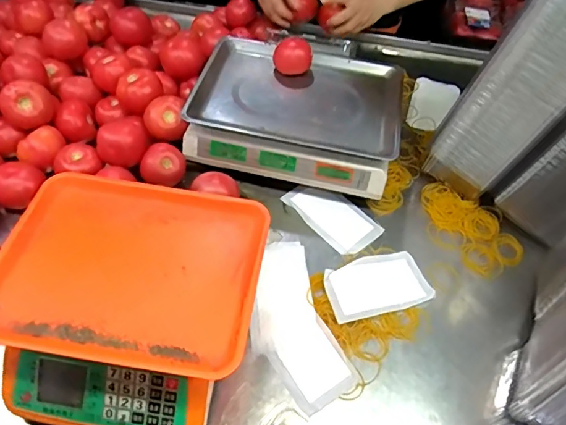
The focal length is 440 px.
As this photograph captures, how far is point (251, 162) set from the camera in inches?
28.39

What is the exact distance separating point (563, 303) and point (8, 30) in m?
1.099

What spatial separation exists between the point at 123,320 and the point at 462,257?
0.507 meters

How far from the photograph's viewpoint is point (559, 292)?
54.3cm

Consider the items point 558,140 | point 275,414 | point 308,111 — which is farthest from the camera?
point 308,111

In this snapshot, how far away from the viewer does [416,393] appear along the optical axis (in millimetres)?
573

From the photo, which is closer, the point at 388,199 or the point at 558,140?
the point at 558,140

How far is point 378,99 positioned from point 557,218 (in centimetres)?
34.2

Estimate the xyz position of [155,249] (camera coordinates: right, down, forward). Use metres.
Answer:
(-0.157, 0.046, 0.547)

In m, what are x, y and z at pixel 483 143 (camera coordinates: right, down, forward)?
(0.305, -0.105, 0.675)

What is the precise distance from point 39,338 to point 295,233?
0.377 meters

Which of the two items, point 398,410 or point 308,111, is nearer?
point 398,410

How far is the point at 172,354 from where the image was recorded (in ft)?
1.535

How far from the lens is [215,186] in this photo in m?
0.687

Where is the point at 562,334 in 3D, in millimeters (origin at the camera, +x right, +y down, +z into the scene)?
(306, 133, 485)

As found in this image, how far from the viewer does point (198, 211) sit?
1.911ft

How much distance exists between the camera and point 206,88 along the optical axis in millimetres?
749

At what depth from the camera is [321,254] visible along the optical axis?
68.3 cm

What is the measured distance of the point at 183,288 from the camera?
517 millimetres

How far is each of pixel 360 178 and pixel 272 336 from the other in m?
0.284

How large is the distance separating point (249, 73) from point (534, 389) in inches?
25.19

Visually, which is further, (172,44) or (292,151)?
(172,44)

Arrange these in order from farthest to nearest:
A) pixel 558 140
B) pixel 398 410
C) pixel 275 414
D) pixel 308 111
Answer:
pixel 308 111 > pixel 558 140 > pixel 398 410 > pixel 275 414
